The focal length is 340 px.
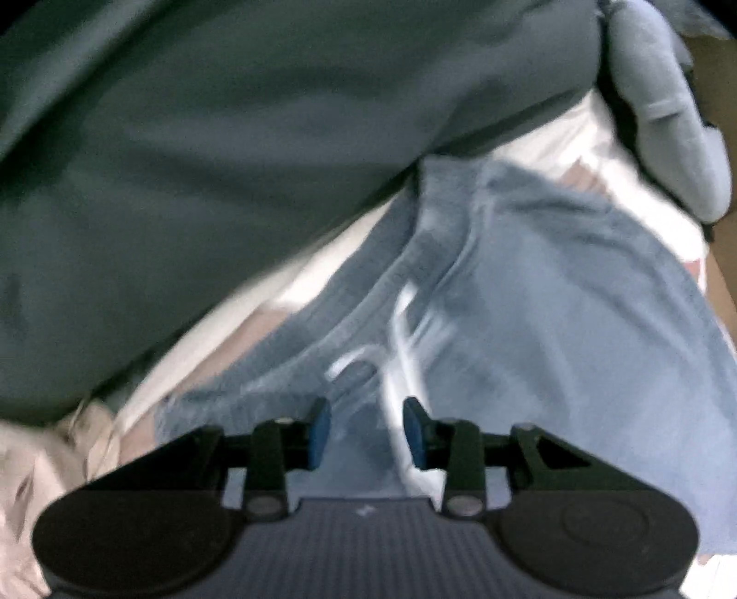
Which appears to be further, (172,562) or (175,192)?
(175,192)

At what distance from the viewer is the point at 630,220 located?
0.821 ft

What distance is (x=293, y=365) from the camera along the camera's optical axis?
0.227 m

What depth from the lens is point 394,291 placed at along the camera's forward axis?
0.245m

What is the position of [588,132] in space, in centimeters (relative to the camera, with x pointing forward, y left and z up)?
(26.4, -23.5, 19.6)

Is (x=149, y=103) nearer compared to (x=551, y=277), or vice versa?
(x=149, y=103)

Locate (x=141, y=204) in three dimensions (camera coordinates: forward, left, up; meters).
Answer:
(0.146, 0.120, 0.060)

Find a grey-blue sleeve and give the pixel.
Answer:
(663, 106)

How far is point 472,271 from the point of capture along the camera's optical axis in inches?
9.93

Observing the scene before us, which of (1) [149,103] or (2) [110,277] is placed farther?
(2) [110,277]

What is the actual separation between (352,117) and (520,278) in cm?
17.6

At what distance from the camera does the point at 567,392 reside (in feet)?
0.771

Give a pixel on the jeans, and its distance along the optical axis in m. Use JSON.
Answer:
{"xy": [530, 286], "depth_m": 0.252}

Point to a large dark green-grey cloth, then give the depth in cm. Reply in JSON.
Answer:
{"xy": [207, 138], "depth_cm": 14.1}

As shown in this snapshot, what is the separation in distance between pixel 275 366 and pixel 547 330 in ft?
0.686

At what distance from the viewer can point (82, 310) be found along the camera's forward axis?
0.502ft

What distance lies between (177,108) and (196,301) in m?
0.139

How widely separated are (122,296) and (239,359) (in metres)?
0.101

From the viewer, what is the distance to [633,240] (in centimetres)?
24.6

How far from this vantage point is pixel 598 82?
246 mm
